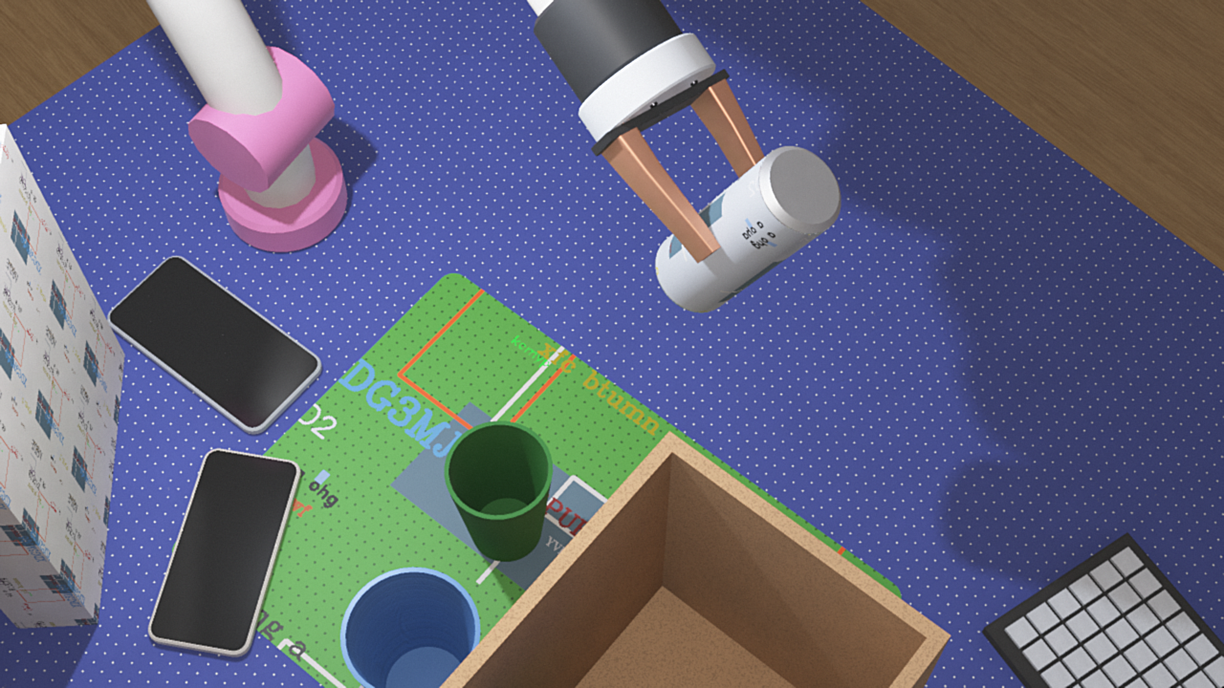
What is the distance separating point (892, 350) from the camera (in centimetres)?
128.4

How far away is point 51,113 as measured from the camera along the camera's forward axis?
1.39 meters

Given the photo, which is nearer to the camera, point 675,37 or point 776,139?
point 675,37

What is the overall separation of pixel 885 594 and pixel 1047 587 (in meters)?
0.27

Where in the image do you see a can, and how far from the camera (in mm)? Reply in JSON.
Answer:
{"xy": [753, 228], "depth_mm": 944}

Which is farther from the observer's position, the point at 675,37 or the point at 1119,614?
the point at 1119,614

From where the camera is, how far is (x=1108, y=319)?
1298 mm

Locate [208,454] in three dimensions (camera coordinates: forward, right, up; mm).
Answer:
(1231, -293, -80)

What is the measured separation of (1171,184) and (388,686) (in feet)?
5.67

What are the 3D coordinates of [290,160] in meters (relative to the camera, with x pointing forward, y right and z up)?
(1.246, -0.237, 0.135)

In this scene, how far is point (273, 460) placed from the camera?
1.23 meters

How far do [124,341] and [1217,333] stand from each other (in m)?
0.83

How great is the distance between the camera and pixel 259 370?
4.154 feet

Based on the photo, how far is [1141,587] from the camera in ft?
3.85

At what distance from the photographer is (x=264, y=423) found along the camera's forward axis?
124.5 centimetres

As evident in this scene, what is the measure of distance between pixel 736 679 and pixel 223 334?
464 mm

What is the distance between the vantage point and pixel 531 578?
1193 millimetres

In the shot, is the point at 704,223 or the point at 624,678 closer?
the point at 704,223
